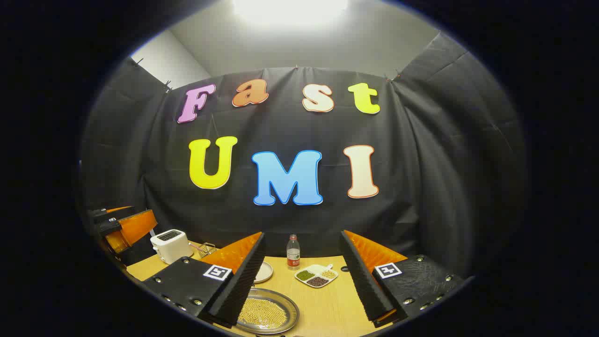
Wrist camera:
Please compute the straight-line distance between the bottle at pixel (292, 252) and the point at (253, 97). Report lengths in centimetres. Roughly is fine. Just the number. Answer: 96
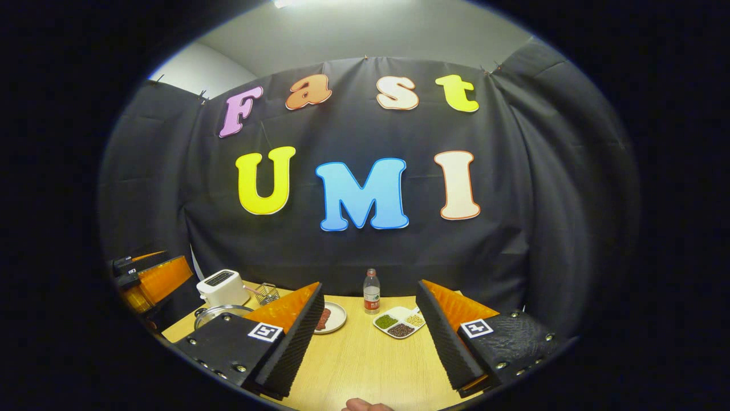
Please compute the straight-line distance between the divided dish at pixel (399, 323) and the white toaster at pixel (219, 287). Report lengths in centimetres. Roughly is fine. Just the number. Answer: 67
